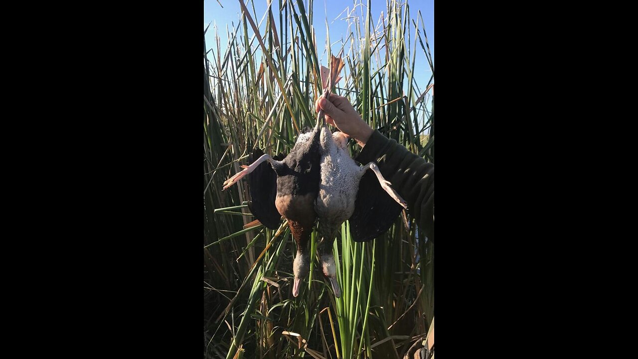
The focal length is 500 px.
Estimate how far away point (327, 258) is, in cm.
111.9
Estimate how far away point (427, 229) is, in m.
1.175
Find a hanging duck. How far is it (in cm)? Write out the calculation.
Position in the image: (347, 191)
Edge pixels: (334, 57), (339, 295)
Apparent span = sqrt((339 - 334)^2 + (295 - 57)^2) = 238 px
Physical span ≈ 51.0 cm
Distance = focal length * physical span / apparent span = 500 * 51.0 / 238 = 107.1 cm
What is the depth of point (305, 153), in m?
1.074
